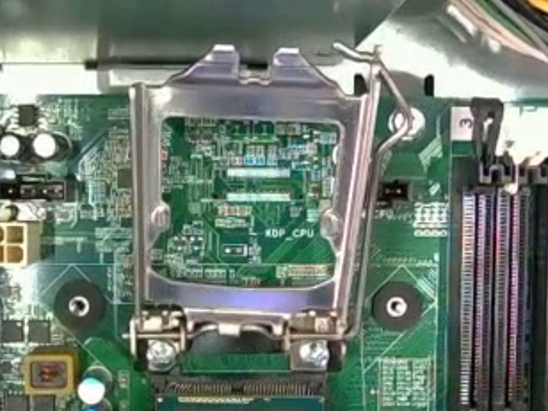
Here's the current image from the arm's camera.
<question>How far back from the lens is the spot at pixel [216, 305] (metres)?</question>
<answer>Roughly 0.160 metres.</answer>
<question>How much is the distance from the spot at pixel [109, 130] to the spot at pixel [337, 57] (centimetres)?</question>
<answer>Somewhere around 5.6 centimetres.</answer>
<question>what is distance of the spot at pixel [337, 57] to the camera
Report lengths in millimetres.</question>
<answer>Depth: 171 millimetres.</answer>
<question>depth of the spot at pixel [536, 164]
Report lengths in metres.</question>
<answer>It's roughly 0.162 metres from the lens.</answer>
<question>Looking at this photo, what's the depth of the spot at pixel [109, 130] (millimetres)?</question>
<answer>That's 162 millimetres.</answer>
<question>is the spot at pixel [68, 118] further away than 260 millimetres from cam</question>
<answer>no</answer>
